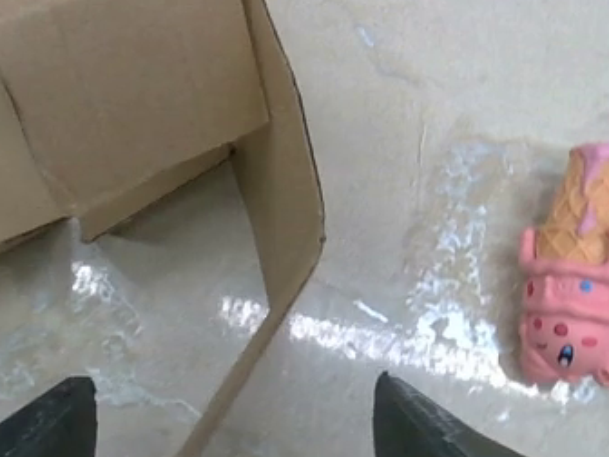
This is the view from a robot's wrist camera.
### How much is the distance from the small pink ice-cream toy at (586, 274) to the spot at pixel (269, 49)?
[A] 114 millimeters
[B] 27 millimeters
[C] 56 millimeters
[A]

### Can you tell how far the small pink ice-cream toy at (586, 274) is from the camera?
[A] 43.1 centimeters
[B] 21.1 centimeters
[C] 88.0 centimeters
[B]

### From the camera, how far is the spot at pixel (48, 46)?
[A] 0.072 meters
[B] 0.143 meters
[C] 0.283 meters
[B]

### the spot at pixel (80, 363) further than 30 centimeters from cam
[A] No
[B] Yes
[A]

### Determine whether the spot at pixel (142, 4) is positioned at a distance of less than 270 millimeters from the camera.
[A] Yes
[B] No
[A]

